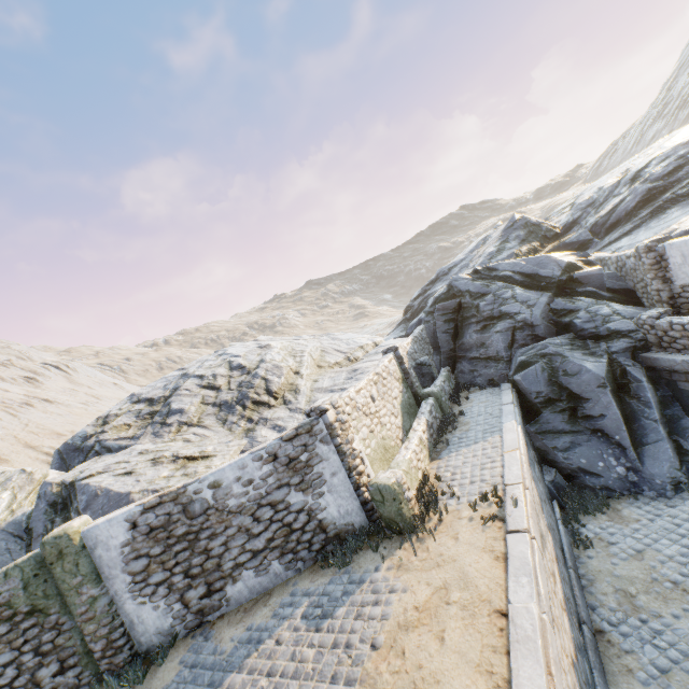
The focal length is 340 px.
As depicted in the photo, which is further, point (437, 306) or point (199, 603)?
point (437, 306)

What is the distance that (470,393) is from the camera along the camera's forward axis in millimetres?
14297

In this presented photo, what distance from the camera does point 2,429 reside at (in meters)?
32.9

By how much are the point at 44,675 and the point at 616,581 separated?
12.5 metres

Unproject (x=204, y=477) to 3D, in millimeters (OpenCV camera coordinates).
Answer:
(-3097, 2931, 7594)

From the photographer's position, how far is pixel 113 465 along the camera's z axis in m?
10.7

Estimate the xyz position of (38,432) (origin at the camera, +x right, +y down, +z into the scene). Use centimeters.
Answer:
(-3051, 874, 3431)

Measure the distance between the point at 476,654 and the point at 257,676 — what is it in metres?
3.62

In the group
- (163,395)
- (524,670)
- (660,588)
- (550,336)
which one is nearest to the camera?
(524,670)

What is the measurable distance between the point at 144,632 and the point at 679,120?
124070mm

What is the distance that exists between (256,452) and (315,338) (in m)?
17.2

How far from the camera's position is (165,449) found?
11.6 meters

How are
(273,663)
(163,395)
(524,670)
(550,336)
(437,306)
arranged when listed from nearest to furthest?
(524,670)
(273,663)
(550,336)
(437,306)
(163,395)

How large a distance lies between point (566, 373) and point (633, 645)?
23.2ft

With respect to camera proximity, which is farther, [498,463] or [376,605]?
[498,463]

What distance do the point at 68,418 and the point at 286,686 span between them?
155ft

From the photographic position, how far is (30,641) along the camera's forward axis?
699 cm

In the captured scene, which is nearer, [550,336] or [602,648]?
[602,648]

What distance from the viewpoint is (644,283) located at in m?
11.6

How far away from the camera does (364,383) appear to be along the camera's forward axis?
10.3 m

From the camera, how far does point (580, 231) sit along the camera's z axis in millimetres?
18656

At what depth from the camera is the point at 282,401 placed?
1488 cm

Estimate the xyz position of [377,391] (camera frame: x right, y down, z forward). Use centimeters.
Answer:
(103, 148, 1085)
